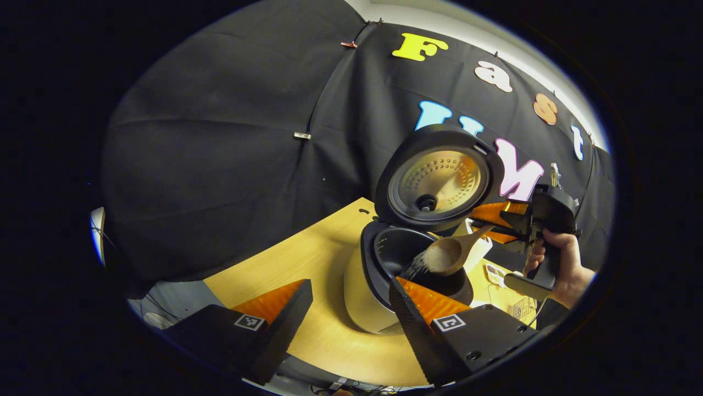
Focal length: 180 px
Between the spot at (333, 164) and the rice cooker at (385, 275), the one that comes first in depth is the rice cooker at (385, 275).
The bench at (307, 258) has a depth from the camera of 377 millimetres.
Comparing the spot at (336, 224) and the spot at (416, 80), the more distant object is the spot at (416, 80).
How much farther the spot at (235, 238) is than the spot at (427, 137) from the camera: 471 millimetres.
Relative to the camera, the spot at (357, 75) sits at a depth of 725 millimetres.
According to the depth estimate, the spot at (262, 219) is 810 millimetres from the camera.
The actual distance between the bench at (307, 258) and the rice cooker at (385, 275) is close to 215 millimetres.
